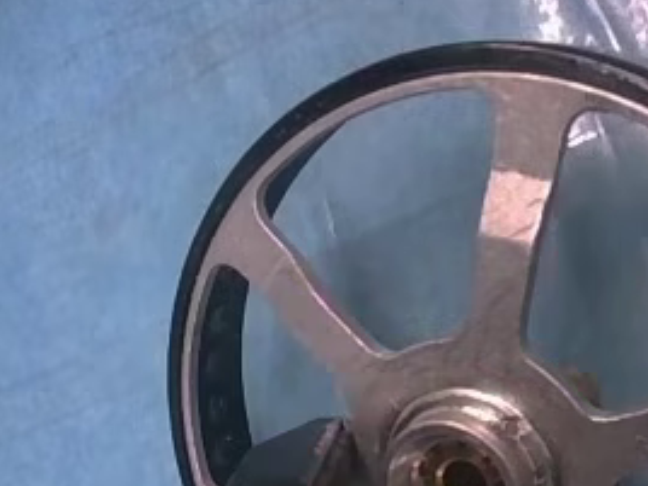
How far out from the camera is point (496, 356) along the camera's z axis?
9.7 centimetres

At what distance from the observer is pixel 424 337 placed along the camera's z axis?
120 millimetres

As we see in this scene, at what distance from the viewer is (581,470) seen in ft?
0.301

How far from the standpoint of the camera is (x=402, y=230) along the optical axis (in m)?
0.127

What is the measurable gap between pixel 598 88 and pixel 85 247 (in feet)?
0.285

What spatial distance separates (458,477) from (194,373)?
0.049 meters

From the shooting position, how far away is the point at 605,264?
4.54 inches

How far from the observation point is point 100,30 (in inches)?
6.11

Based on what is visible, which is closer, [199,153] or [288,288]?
[288,288]

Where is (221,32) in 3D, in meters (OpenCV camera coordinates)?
(-0.015, -0.030, 0.145)

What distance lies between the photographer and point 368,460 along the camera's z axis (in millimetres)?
104

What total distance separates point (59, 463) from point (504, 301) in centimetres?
8.5

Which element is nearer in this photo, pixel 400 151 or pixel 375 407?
pixel 375 407

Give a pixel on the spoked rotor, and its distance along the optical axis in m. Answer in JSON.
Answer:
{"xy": [559, 426], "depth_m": 0.093}

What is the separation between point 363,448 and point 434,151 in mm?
43

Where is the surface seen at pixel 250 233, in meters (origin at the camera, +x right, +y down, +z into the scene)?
(-0.009, -0.001, 0.119)

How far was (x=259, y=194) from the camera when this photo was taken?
120 millimetres
